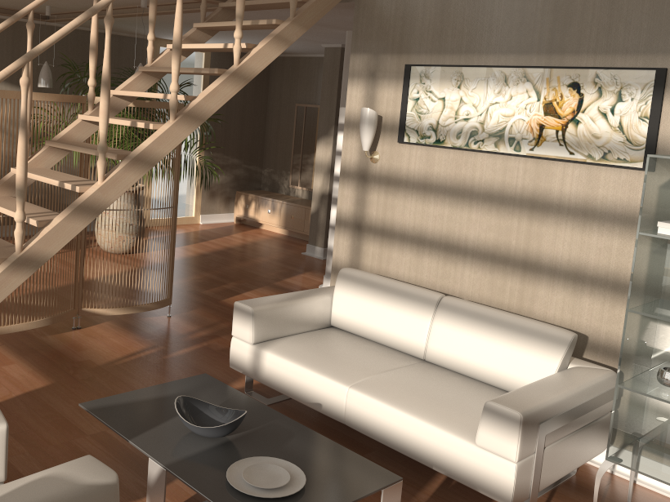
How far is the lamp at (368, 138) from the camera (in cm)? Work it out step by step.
Edge pixels: (368, 107), (370, 161)
Real size ≈ 34.8 cm
Size in the image = sqrt((370 - 368)^2 + (161 - 107)^2) = 54 px
Focal length ≈ 720 px
Distance = focal length * real size / size in the image = 720 * 34.8 / 54 = 464.0 cm
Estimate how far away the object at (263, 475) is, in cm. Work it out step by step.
Edge pixels: (242, 475), (290, 475)
Real size ≈ 17.7 cm
Size in the image = 290 - 242 = 48 px
Distance = focal length * real size / size in the image = 720 * 17.7 / 48 = 265.5 cm
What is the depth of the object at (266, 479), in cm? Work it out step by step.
Edge pixels: (226, 476), (305, 476)
Real size ≈ 29.3 cm
Size in the image = 305 - 226 = 79 px
Distance = focal length * real size / size in the image = 720 * 29.3 / 79 = 267.0 cm
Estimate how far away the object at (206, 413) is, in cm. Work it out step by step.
Edge pixels: (174, 404), (242, 421)
Real size ≈ 29.0 cm
Size in the image = sqrt((242 - 174)^2 + (421 - 404)^2) = 70 px
Distance = focal length * real size / size in the image = 720 * 29.0 / 70 = 298.3 cm
